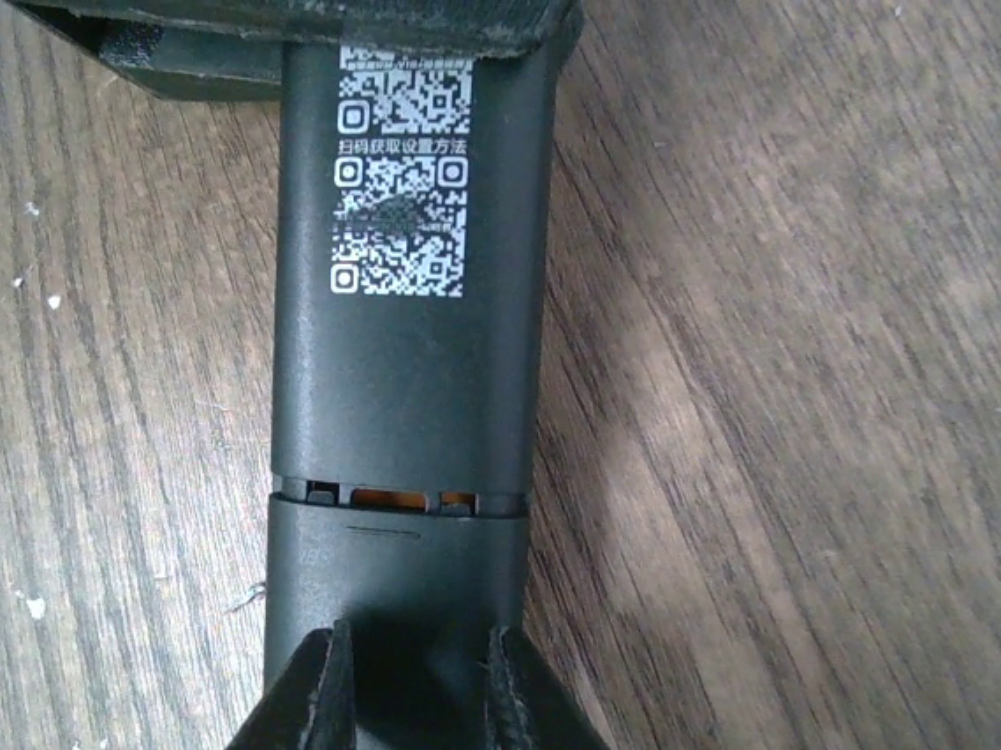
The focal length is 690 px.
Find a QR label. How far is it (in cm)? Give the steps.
Position in the image: (400, 168)
Edges: (396, 295), (405, 56)
Size in the image = √((405 − 396)² + (295 − 56)²) = 239 px
Real size ≈ 3.2 cm
Depth = focal length × real size / size in the image = 690 × 3.2 / 239 = 9.2 cm
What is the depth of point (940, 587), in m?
0.10
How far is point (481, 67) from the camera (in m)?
0.09
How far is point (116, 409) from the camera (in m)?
0.15
